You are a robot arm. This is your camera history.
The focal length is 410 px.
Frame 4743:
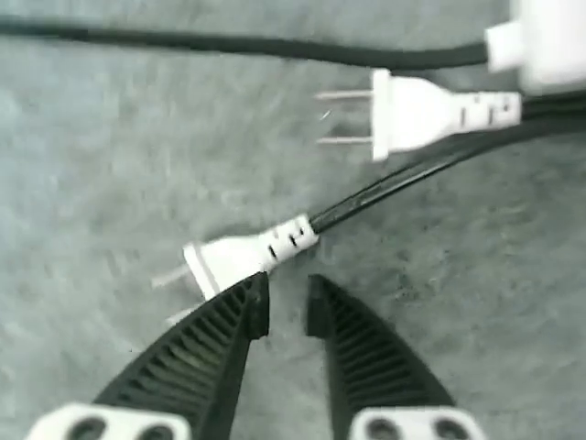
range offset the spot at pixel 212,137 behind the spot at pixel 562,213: 1.1 inches.
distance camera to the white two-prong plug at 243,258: 5.3 inches.
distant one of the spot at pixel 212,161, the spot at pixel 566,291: The spot at pixel 212,161.
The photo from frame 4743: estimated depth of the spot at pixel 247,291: 4.6 inches.
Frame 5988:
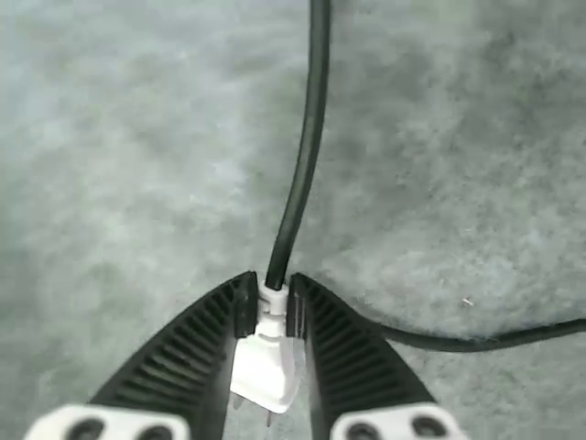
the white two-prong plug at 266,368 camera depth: 5.6 inches.
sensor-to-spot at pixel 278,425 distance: 6.8 inches.
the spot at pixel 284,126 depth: 4.9 inches.
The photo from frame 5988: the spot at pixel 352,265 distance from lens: 5.6 inches.
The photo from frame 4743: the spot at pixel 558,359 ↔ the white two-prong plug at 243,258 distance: 3.9 inches.
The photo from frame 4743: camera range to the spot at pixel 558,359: 4.8 inches.
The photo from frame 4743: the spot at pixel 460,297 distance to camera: 5.0 inches.
